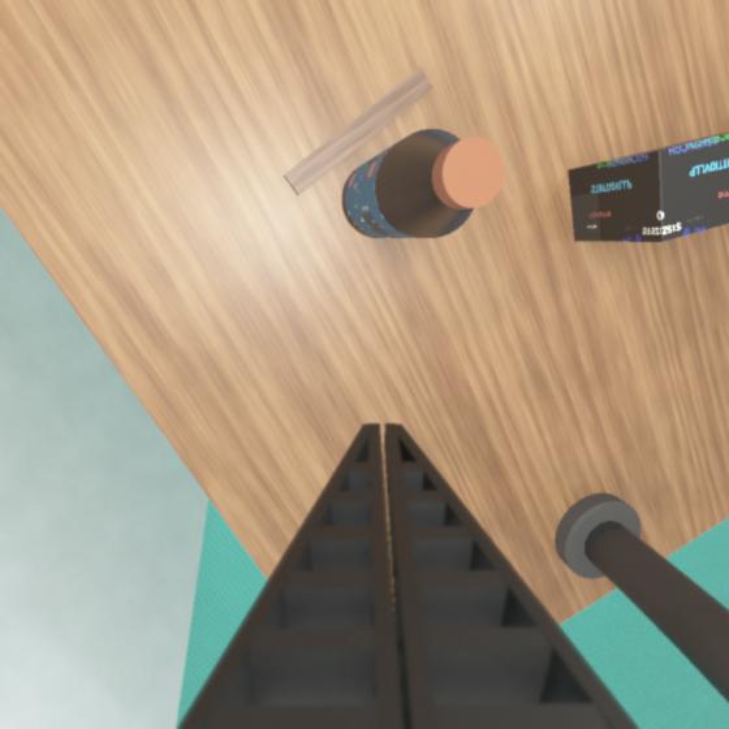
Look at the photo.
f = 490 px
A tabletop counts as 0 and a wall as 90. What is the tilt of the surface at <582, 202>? 90°
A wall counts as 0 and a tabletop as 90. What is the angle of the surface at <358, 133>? 90°
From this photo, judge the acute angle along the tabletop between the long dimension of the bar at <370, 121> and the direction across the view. 37°
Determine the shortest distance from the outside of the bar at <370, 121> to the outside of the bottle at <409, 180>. 0.011 meters
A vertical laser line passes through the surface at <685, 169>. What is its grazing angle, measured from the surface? 90°
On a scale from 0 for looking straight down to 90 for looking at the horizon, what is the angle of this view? 20°
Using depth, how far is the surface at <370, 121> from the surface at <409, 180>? 0.142 meters
